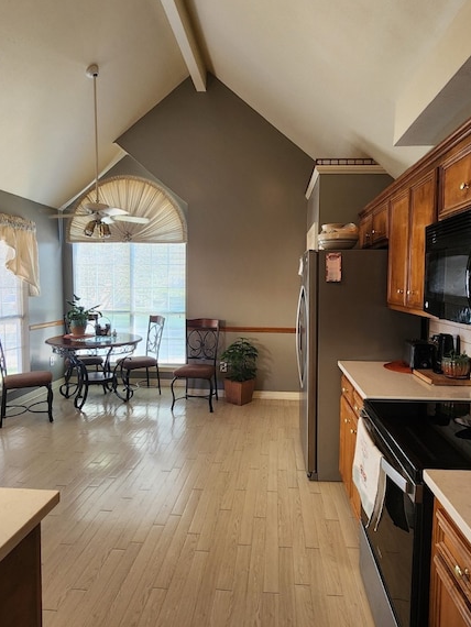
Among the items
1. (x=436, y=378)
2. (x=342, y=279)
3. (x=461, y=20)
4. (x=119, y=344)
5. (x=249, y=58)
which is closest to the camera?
(x=461, y=20)

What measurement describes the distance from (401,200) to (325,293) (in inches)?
31.8

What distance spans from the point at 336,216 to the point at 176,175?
2.29m

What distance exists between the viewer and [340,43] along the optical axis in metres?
2.40

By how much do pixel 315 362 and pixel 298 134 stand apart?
282cm

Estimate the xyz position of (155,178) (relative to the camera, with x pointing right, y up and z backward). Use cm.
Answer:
(-107, 183, -560)

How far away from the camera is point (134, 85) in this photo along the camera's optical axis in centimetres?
444

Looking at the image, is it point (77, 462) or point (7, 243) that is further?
point (7, 243)

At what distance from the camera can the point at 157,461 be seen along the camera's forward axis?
3450 mm

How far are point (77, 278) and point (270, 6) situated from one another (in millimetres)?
4463

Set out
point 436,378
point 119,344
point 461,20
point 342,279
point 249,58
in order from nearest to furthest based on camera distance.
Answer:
1. point 461,20
2. point 436,378
3. point 342,279
4. point 249,58
5. point 119,344

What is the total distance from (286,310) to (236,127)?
2345 millimetres

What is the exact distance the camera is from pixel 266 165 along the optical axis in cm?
506

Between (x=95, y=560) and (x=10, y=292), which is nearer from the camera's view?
(x=95, y=560)

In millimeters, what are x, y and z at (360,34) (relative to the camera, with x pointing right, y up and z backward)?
(685, 1525, -2198)

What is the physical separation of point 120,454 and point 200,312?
7.38 feet

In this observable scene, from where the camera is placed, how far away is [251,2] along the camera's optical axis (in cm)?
281

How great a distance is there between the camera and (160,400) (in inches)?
204

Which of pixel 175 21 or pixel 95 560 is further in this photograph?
pixel 175 21

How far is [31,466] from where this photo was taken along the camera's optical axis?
3.38 metres

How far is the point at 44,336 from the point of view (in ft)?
18.3

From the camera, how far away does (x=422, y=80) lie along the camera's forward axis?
2.05 metres

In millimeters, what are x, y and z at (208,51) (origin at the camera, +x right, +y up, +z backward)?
(-279, 2799, -4354)
